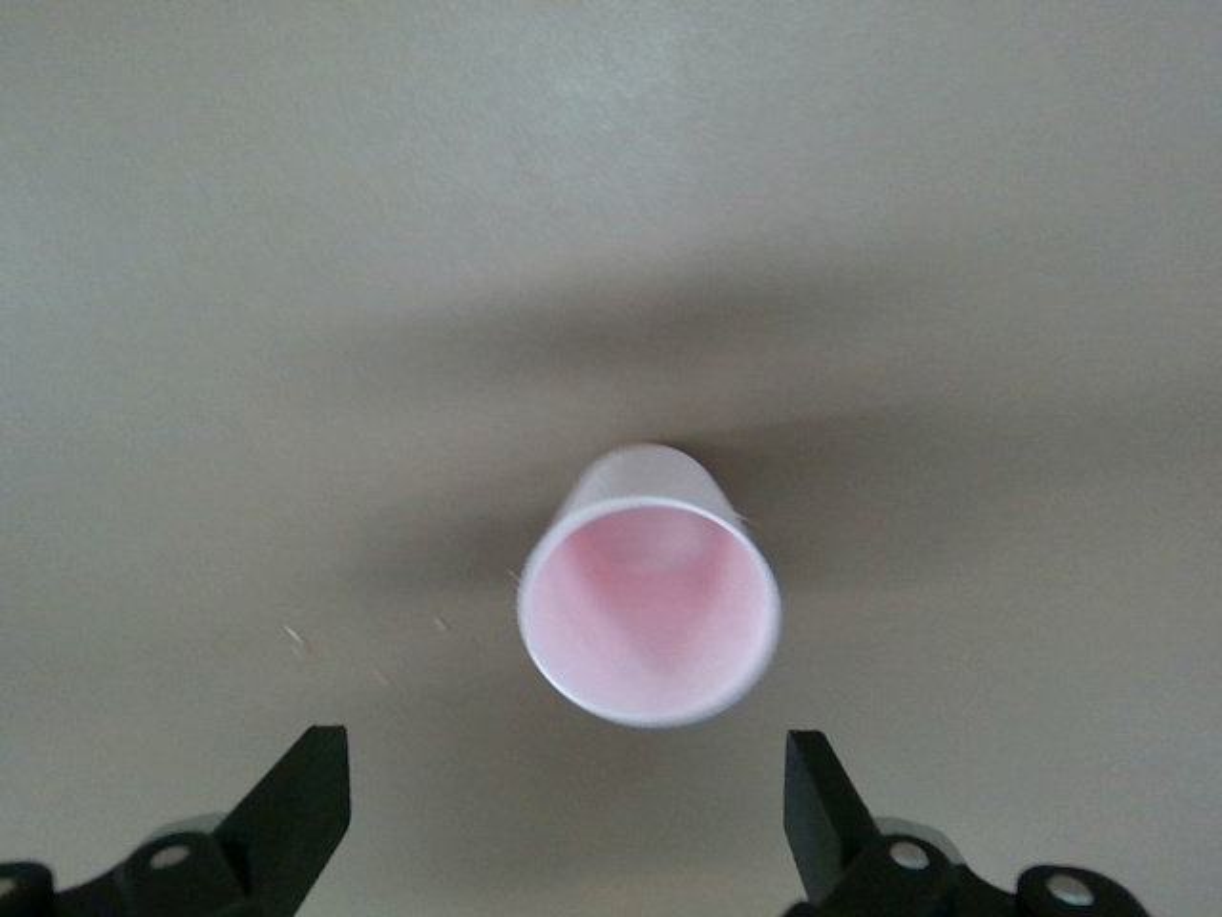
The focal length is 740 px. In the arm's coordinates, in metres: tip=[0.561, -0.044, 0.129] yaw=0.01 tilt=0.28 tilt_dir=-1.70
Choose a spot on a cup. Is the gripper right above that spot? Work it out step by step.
Cup: pixel (663, 539)
Where the gripper would land: (604, 496)
Gap right in the picture ≈ 0.024 m
Gap up in the picture ≈ -0.017 m
Picture right, in the arm's axes = (cos(yaw), sin(yaw)) = (cos(0.01), sin(0.01)) = (1.000, 0.010)
Picture up, in the arm's axes = (-sin(yaw), cos(yaw)) = (-0.010, 1.000)
Move = gap right × picture right + gap up × picture up = 0.024 × (1.000, 0.010) + (-0.017) × (-0.010, 1.000) = (0.024, -0.017) m
Goal = tip + move = (0.561, -0.044) + (0.024, -0.017) = (0.585, -0.061) m
Distance to move = √(0.024² + (-0.017)²) = 0.029 m
Lined up (within 0.02 m)? 0.029 ≥ 0.02, so no
